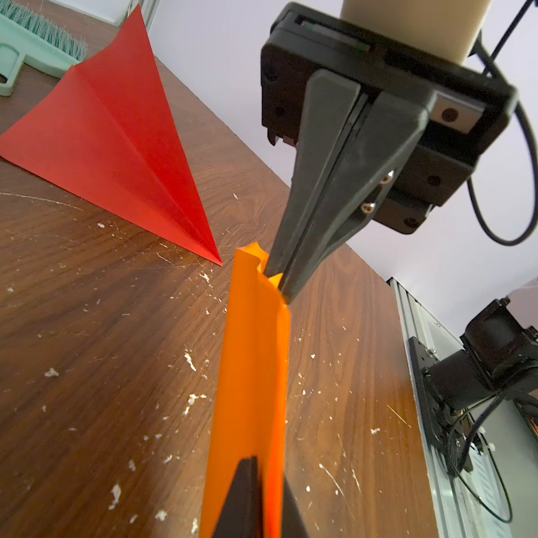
Query: For the folded red paper @ (112, 139), what's the left/right correction for the gripper (mm)? Format: JSON Positive means left.
Result: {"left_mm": 143}
Query: Along the direction of approach, how far does the folded red paper @ (112, 139) lie ahead of the tips (mm)? Format: JSON
Result: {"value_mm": 272}
Query: In the wrist camera image, does the gripper need to move up or down to point straight at the folded red paper @ (112, 139)? Format: JSON
Result: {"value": "up"}
